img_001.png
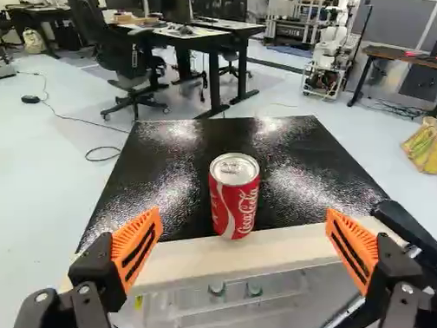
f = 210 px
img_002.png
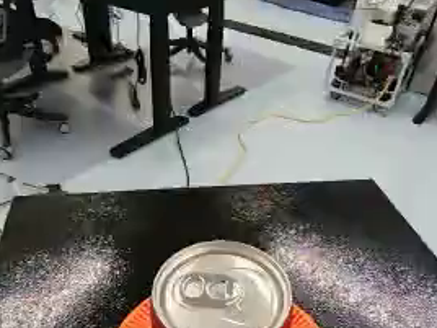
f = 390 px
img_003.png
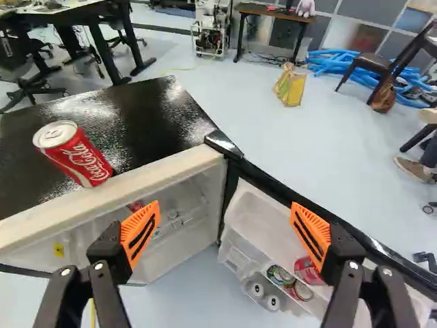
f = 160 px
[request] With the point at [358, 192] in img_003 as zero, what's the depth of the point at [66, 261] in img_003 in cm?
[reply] -93 centimeters.
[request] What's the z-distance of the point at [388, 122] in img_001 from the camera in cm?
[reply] 223 centimeters.
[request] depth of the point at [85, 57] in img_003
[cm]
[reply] 240 centimeters.
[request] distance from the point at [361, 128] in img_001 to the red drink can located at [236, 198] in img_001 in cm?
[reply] 250 centimeters.
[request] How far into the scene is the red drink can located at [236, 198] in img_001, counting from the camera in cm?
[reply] 23 centimeters.
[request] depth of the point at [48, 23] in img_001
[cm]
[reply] 448 centimeters.
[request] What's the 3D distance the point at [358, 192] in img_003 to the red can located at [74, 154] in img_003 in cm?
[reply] 168 centimeters.
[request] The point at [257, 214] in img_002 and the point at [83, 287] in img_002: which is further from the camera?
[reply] The point at [257, 214] in img_002.
